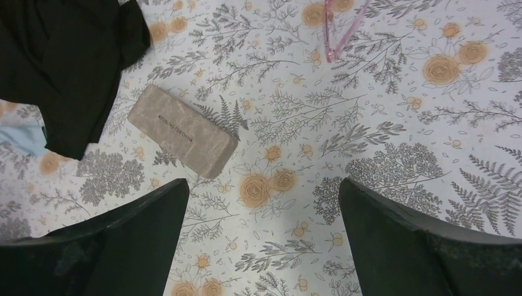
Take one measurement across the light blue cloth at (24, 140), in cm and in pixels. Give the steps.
Physical span ≈ 4.8 cm
Endpoints: (24, 126), (24, 153)
Apparent span = 153 - 126 = 27 px
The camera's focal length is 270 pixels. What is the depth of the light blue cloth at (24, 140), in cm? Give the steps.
Depth = focal length × physical span / apparent span = 270 × 4.8 / 27 = 48.0 cm
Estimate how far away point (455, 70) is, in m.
0.325
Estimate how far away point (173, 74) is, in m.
0.421
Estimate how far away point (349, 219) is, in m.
0.133
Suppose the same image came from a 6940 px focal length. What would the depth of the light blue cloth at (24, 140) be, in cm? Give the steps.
Depth = focal length × physical span / apparent span = 6940 × 4.8 / 27 = 1233.8 cm
